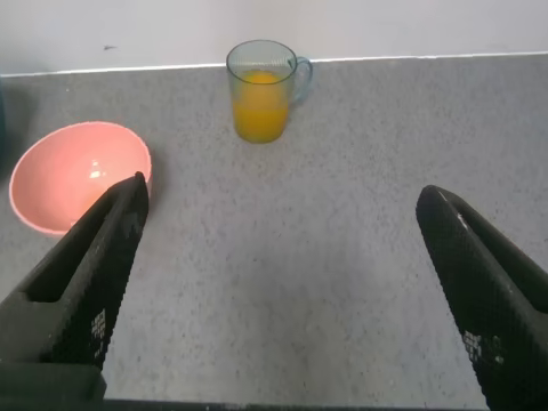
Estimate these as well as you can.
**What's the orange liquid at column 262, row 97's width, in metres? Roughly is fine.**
0.07

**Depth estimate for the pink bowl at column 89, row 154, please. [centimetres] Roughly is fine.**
45

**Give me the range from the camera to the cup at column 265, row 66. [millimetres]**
469

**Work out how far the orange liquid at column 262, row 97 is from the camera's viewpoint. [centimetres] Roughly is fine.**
44

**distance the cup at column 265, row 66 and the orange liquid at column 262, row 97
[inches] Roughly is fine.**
2

